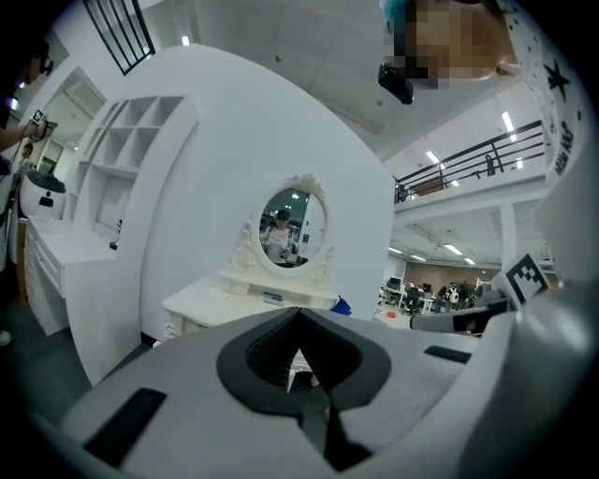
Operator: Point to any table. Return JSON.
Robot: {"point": [243, 302]}
